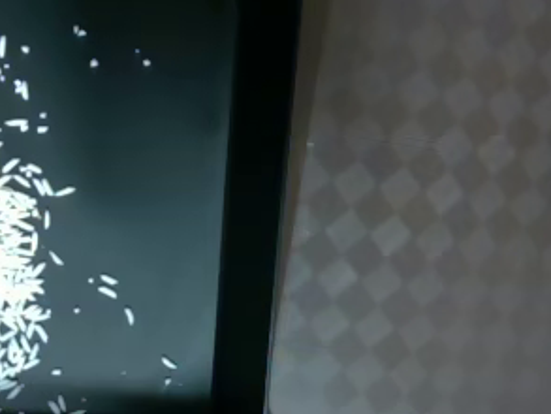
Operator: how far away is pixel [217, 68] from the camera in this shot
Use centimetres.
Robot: approximately 20.6 cm
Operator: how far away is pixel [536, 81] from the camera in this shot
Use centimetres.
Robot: approximately 23.8 cm
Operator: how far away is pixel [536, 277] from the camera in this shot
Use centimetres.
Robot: approximately 24.9 cm
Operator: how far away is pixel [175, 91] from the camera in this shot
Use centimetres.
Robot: approximately 20.3 cm
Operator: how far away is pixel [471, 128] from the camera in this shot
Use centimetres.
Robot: approximately 23.4 cm
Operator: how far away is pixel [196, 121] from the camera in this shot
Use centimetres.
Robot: approximately 20.6 cm
